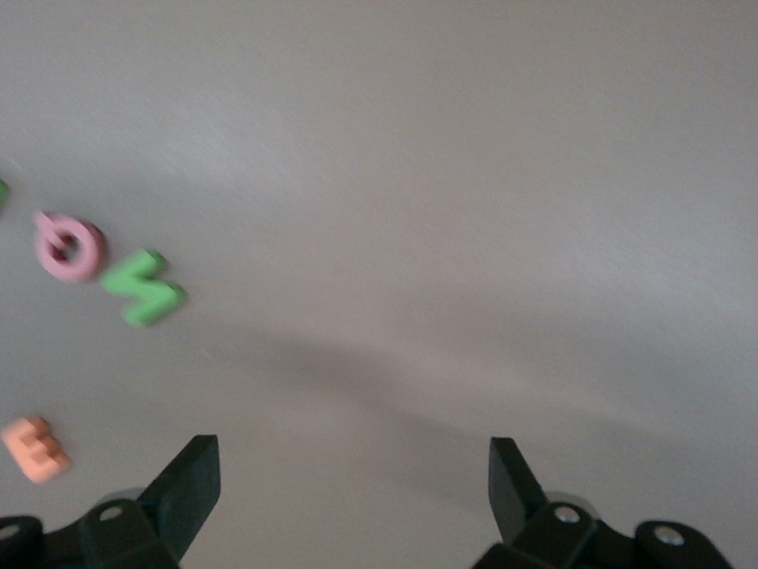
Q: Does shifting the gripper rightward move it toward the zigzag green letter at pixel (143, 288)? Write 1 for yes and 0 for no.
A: 0
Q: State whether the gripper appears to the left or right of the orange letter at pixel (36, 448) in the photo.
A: right
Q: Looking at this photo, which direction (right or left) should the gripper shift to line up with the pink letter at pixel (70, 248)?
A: left
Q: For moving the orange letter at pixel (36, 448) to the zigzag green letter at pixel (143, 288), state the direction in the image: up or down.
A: up
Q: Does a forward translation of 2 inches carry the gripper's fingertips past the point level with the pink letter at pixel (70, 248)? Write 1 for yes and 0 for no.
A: 0
